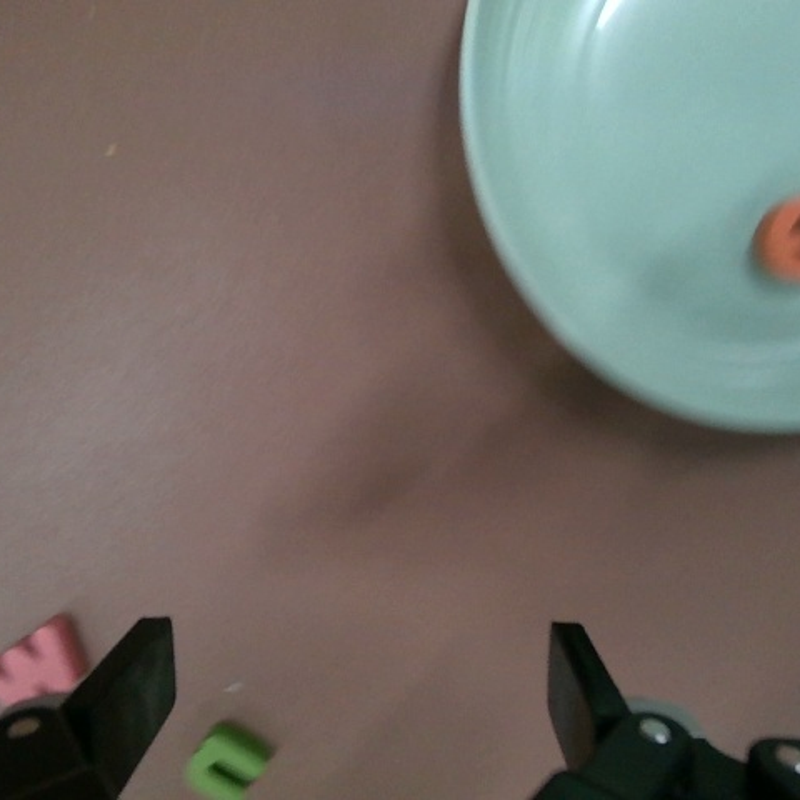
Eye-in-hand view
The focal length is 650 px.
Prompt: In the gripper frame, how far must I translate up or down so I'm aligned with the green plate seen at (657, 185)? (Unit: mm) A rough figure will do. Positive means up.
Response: +123

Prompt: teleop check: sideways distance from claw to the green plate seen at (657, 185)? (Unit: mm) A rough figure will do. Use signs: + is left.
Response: -89

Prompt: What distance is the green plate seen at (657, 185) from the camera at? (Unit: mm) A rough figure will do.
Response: 202

